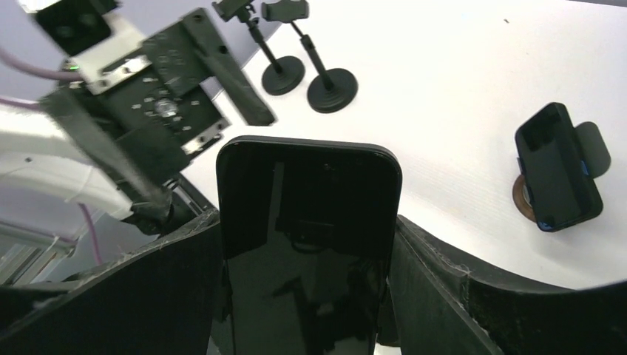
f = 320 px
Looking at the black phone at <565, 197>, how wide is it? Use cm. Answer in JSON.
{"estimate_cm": 7.0}
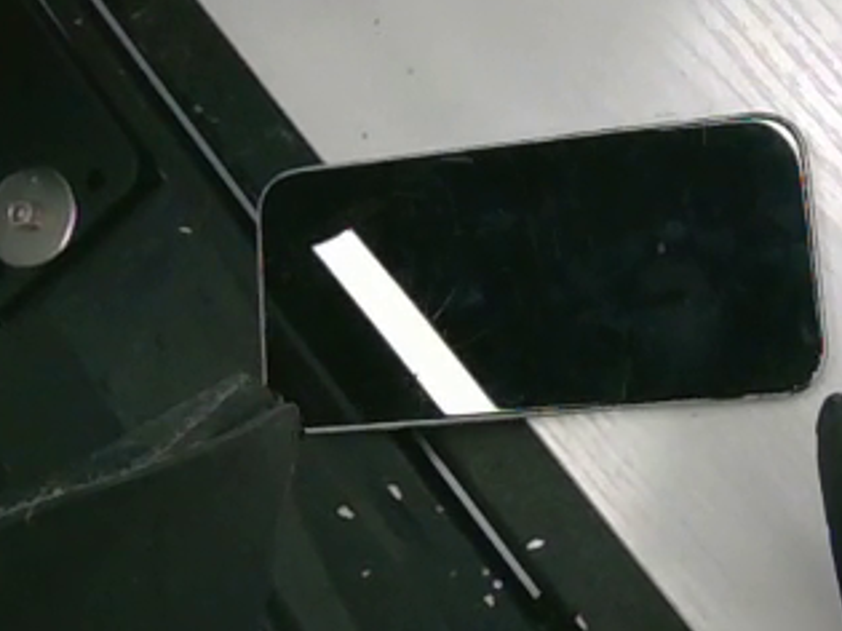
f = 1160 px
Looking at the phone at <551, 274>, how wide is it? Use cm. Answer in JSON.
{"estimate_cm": 7.0}
